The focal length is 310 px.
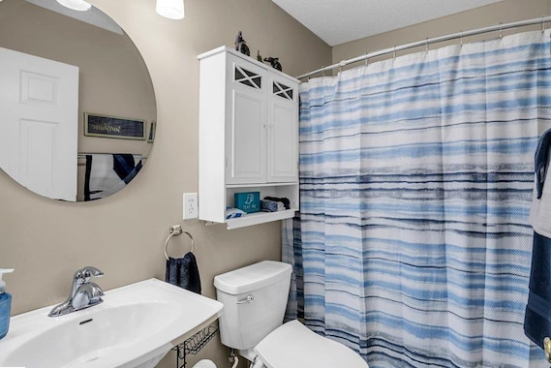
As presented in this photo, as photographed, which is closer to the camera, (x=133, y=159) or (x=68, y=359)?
(x=68, y=359)

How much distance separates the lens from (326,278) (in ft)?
6.25

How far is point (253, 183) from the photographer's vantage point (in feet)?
5.41

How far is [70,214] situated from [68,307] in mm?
315

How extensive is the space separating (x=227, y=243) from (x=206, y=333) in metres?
0.45

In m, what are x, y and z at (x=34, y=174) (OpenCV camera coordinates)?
(-0.80, -0.03, 1.07)

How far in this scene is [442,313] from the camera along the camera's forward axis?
1.55m

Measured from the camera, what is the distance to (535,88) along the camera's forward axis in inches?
51.2

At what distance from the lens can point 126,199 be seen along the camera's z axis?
131cm

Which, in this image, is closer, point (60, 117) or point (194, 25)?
point (60, 117)

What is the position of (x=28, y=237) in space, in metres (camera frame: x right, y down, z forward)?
(-0.81, 0.18, 1.06)

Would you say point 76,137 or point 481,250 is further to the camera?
point 481,250

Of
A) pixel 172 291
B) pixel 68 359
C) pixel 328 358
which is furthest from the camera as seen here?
pixel 328 358

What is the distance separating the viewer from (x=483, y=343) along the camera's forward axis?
1414 mm

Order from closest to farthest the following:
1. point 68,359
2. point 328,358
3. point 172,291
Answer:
point 68,359, point 172,291, point 328,358

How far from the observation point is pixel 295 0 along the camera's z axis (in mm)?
2034

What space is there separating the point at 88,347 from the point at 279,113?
1.38 metres

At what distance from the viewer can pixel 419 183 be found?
1.57 metres

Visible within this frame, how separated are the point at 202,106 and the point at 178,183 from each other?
0.40m

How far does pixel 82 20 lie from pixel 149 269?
101cm

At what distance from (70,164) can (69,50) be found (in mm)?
410

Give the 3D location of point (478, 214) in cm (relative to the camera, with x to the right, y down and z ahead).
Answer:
(95, 14, 142)

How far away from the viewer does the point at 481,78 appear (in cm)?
140
